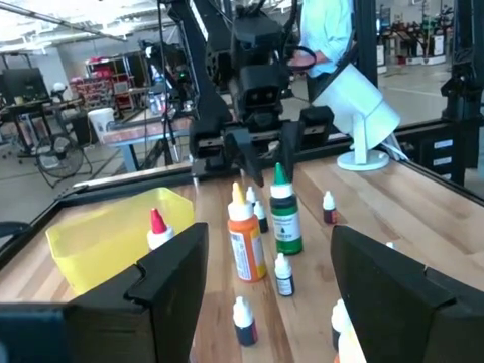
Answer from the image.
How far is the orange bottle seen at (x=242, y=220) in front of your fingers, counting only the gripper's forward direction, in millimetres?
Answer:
232 millimetres
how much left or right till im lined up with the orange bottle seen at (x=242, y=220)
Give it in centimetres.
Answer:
left 1.5 centimetres
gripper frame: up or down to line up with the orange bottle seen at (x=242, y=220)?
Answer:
down
